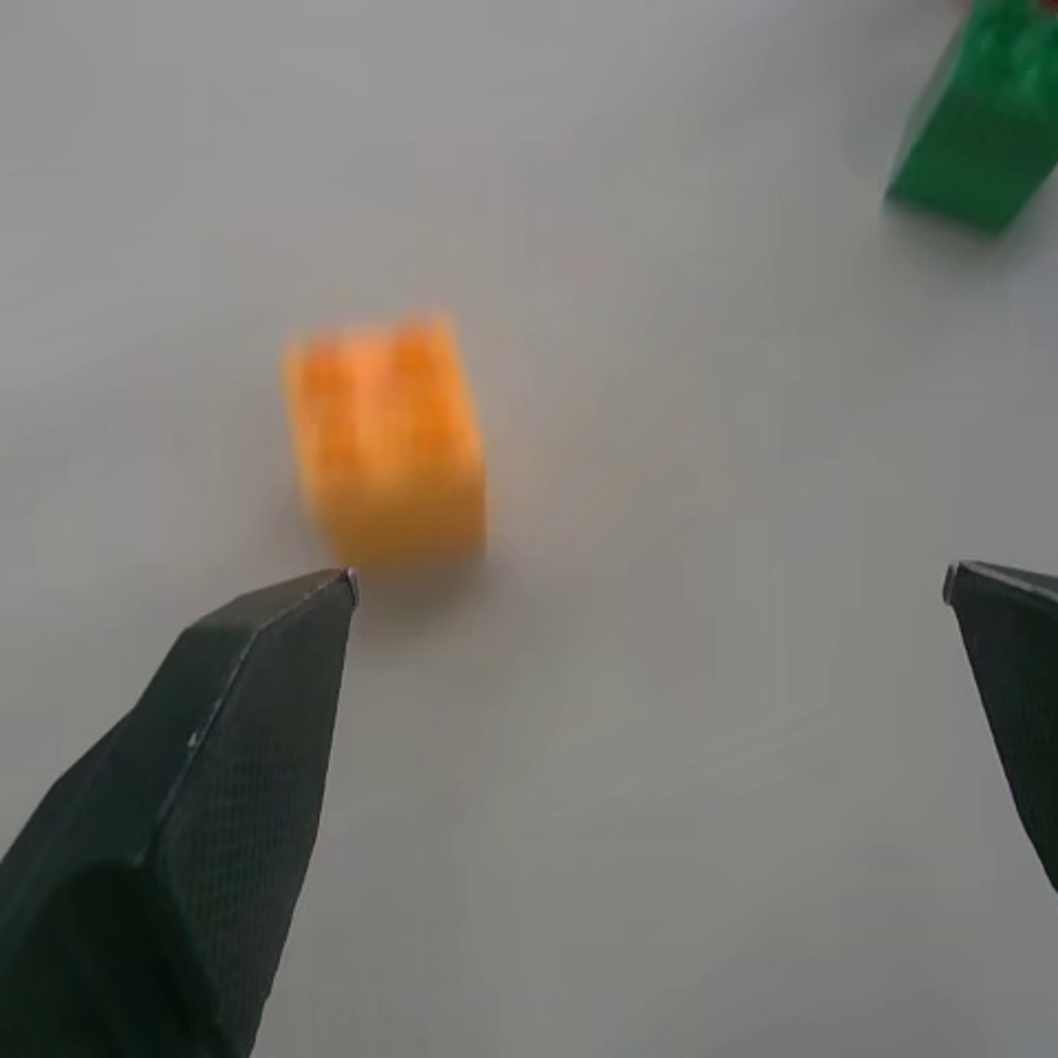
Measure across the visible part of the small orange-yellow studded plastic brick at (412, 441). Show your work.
Real span ≈ 3.1 cm
Edges: (296, 461), (476, 431)
Span in pixels = √((476 - 296)² + (461 - 431)²) = 182 px
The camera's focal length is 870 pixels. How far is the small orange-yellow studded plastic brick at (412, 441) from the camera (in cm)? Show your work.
Depth = focal length × real span / span in pixels = 870 × 3.1 / 182 = 14.8 cm
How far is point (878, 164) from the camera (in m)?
0.23
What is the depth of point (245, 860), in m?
0.07
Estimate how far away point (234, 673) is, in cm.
6.9
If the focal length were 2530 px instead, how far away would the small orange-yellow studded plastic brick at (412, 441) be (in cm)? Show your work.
Depth = focal length × real span / span in pixels = 2530 × 3.1 / 182 = 43.1 cm
